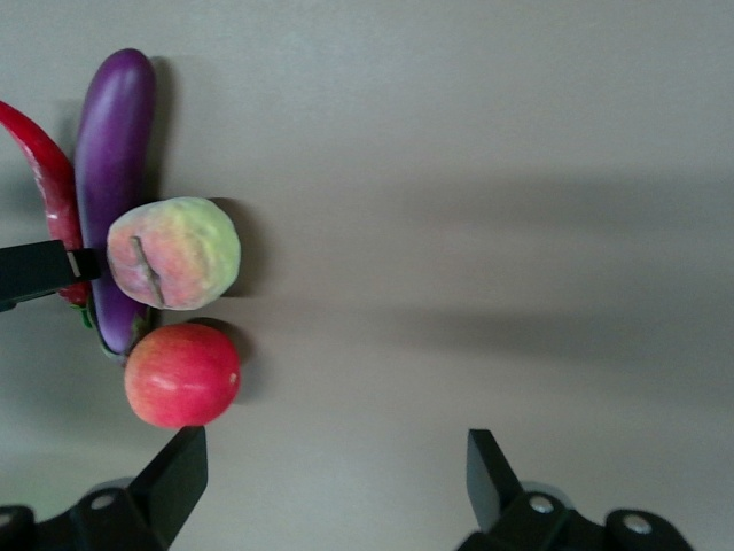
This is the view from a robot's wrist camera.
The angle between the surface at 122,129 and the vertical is 42°.
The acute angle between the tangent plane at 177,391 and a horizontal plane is 28°.
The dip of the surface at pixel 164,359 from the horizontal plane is 49°.
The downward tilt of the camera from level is 67°.
